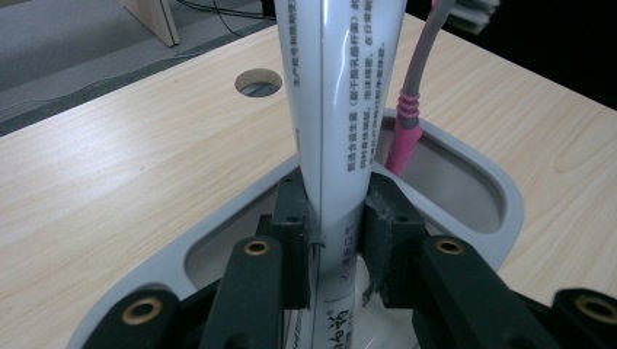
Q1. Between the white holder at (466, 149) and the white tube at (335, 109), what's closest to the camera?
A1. That would be the white tube.

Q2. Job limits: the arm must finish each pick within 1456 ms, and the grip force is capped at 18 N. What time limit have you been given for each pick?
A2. Each pick must be finished within 1456 ms.

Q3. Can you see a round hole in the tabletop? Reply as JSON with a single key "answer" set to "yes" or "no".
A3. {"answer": "yes"}

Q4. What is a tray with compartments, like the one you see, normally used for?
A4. It is normally used for holding and sorting small items.

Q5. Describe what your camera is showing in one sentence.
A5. My black gripper fingers are around a shiny white tube-like package with printed text, above a grey tray on a light wooden table, with a pink and grey handled item behind it.

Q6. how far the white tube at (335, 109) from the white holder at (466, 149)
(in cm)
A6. Just about 7.9 centimeters.

